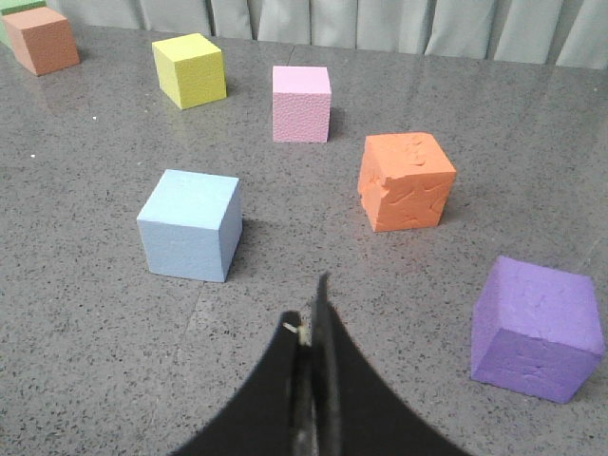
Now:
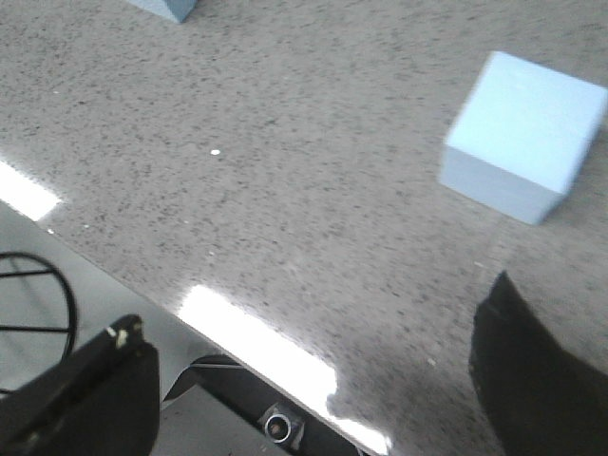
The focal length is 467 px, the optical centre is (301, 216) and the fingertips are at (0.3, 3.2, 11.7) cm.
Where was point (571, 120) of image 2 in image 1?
[218, 194]
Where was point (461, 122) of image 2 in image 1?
[146, 206]
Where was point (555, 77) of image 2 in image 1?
[204, 176]
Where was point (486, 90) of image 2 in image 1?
[163, 188]
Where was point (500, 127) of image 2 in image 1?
[173, 204]
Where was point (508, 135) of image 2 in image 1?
[179, 207]
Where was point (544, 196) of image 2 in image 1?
[213, 239]
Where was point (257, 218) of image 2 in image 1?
out of view
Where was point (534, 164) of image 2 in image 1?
[198, 219]
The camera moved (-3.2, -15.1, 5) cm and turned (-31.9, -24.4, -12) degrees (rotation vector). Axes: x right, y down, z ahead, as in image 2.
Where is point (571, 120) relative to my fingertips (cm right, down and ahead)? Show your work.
Same point in image 1: (218, 194)
Lens distortion: small
Without the rotation = (218, 194) rotated by (31.9, 24.4, 12) degrees = (470, -111)
Shift in y = -111 - 120 = -231 px
Pixels from centre = -111 - 216 = -327 px
Depth = (focal length × move down - pixels from centre × move ahead) / shift = (467 × (-15.1) - (-327) × 5) / (-231) = (-7051.7 - (-1635)) / (-231) = -5416.7 / (-231) = 23.4 cm
Right of the camera = (x - centre x) × depth / focal length = (571 - 301) × 23.4 / 467 = 13.5 cm
Down from the camera = (y - centre y) × depth / focal length = (120 - 216) × 23.4 / 467 = -4.8 cm
From the fingertips = (right, down, depth) - fingertips = (13.5, -4.8, 23.4) - (0.3, 3.2, 11.7) = (13.2, -8.0, 11.7) cm
Would the fingertips close on that exact spot? no
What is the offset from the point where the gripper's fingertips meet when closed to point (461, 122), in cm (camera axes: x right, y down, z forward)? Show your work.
Same point in image 1: (146, 206)
Lens distortion: small
Without the rotation = (146, 206) rotated by (31.9, 24.4, 12) degrees = (382, -100)
Shift in y = -100 - 122 = -222 px
Pixels from centre = -100 - 216 = -316 px
Depth = (focal length × move down - pixels from centre × move ahead) / shift = (467 × (-15.1) - (-316) × 5) / (-222) = (-7051.7 - (-1580)) / (-222) = -5471.7 / (-222) = 24.6 cm
Right of the camera = (x - centre x) × depth / focal length = (461 - 301) × 24.6 / 467 = 8.4 cm
Down from the camera = (y - centre y) × depth / focal length = (122 - 216) × 24.6 / 467 = -5.0 cm
From the fingertips = (right, down, depth) - fingertips = (8.4, -5.0, 24.6) - (0.3, 3.2, 11.7) = (8.1, -8.2, 12.9) cm
Would the fingertips close on that exact spot? no
